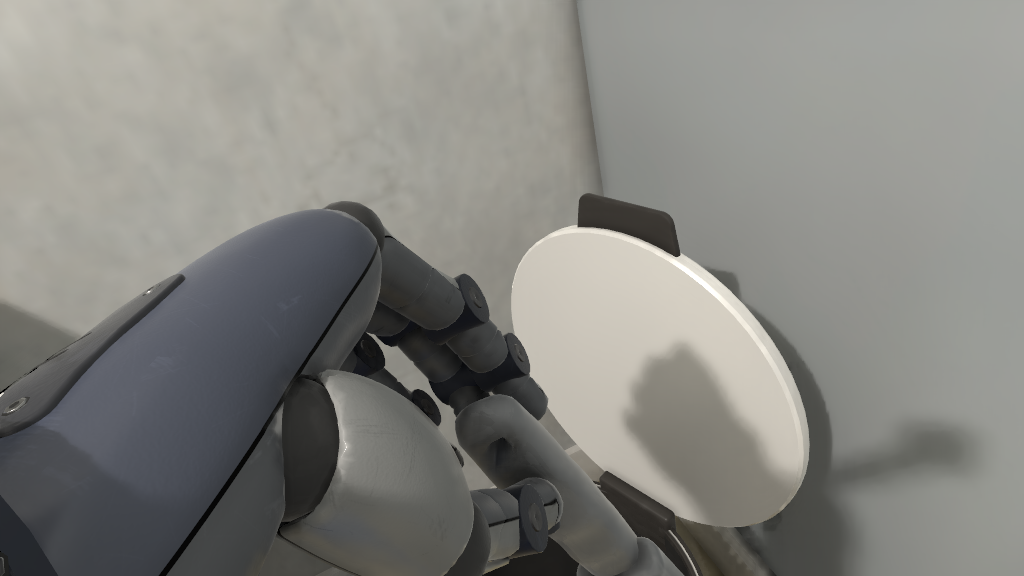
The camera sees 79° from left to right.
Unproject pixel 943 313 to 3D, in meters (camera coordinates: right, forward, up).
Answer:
(0.243, 0.352, -0.014)

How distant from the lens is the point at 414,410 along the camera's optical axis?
109 millimetres

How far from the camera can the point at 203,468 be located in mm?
76

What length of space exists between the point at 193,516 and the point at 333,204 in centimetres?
8.3

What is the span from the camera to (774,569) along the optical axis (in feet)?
2.271

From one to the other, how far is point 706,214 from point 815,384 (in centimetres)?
16.2

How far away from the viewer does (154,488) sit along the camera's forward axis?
0.071 metres

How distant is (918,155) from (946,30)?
6.4 cm

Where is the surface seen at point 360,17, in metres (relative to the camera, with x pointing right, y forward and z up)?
(-0.128, 0.529, 0.228)

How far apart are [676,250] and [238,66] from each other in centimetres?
38.4

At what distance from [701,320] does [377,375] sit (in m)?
0.240

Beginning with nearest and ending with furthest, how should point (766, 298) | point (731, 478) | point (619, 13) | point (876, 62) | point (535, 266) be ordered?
1. point (876, 62)
2. point (731, 478)
3. point (535, 266)
4. point (766, 298)
5. point (619, 13)

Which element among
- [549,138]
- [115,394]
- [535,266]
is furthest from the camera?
[549,138]

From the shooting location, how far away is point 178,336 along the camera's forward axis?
0.288 ft

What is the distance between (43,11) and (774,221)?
54.5 centimetres

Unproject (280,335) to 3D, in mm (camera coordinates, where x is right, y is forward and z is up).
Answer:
(-36, 97, -7)

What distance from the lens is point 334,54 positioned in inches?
21.06

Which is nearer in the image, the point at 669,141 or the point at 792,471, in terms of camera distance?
the point at 792,471

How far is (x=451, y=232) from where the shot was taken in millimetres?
660

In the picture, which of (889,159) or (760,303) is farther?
(760,303)

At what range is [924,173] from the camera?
1.078 ft

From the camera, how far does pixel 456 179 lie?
634 millimetres

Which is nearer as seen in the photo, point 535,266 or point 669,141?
point 535,266
